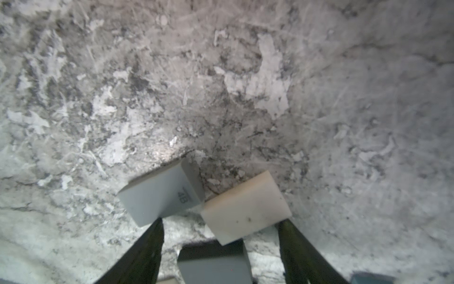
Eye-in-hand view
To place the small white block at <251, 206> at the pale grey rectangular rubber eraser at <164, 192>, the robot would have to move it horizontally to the left in the image.
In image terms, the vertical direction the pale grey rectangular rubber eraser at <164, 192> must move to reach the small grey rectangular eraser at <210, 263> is down.
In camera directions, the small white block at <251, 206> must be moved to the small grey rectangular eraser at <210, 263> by 2.3cm to the left, 3.9cm down and 1.4cm forward.
